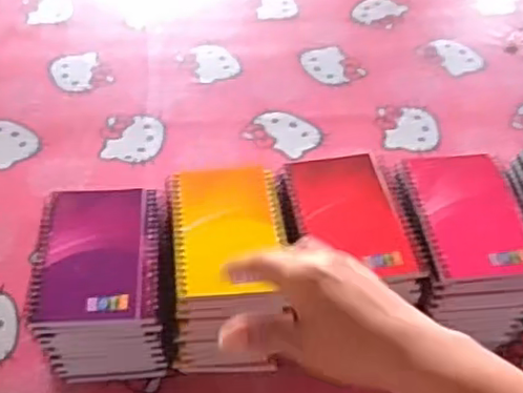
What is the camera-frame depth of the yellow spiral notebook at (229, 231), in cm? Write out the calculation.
Edge pixels: (227, 168), (227, 295)
True span across the line of sight ≈ 10.3 cm
Apparent span = 295 - 168 = 127 px
Focal length ≈ 660 px
Distance from the camera = focal length * true span / apparent span = 660 * 10.3 / 127 = 53.5 cm
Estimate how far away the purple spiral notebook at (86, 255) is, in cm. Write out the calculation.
Edge pixels: (86, 191), (86, 321)
True span across the line of sight ≈ 10.3 cm
Apparent span = 321 - 191 = 130 px
Distance from the camera = focal length * true span / apparent span = 660 * 10.3 / 130 = 52.3 cm
